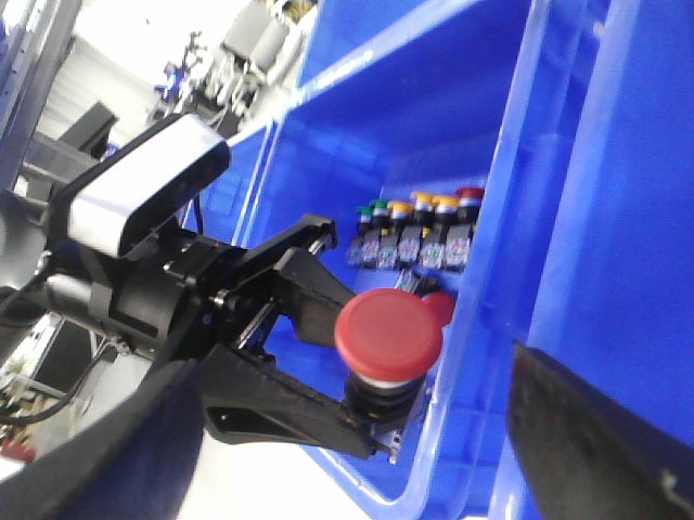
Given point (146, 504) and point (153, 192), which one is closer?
point (146, 504)

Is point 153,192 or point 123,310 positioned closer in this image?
point 153,192

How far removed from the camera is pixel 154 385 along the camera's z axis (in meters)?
0.099

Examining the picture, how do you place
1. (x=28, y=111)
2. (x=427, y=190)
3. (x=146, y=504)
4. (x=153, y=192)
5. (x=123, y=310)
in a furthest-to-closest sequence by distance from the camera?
1. (x=28, y=111)
2. (x=427, y=190)
3. (x=123, y=310)
4. (x=153, y=192)
5. (x=146, y=504)

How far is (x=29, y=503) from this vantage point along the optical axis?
0.066 meters

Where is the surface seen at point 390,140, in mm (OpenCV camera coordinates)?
(58, -131, 651)

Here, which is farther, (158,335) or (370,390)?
(158,335)

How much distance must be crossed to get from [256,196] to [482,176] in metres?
0.268

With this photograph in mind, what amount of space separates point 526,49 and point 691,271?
0.137 m

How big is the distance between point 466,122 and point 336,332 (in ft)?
1.305

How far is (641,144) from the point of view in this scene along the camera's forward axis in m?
0.226

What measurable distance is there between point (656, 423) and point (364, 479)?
14.7 centimetres

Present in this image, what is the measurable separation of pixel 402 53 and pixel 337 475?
0.319 meters

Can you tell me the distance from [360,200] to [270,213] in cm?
12.6

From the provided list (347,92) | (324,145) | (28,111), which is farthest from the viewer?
(28,111)

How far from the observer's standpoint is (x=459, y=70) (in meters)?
0.437

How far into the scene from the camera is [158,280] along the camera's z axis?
0.778ft

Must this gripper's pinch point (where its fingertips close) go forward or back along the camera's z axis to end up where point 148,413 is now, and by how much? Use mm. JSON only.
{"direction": "back", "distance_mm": 27}

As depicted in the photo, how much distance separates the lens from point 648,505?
0.066 meters

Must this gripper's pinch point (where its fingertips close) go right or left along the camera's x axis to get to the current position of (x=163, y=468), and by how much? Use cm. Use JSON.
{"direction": "left", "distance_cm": 3.5}

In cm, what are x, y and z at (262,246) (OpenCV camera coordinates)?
(-4.1, -0.1, 27.0)

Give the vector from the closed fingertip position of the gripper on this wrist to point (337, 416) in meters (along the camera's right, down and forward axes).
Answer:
(-0.005, 0.032, 0.087)

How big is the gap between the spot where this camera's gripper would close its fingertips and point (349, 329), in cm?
7.2

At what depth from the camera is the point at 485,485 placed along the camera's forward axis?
0.878 ft

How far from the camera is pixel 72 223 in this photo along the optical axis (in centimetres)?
20.9

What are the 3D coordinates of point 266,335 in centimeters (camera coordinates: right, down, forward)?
(-4.0, 4.5, 27.5)

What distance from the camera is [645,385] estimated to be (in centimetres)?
22.8
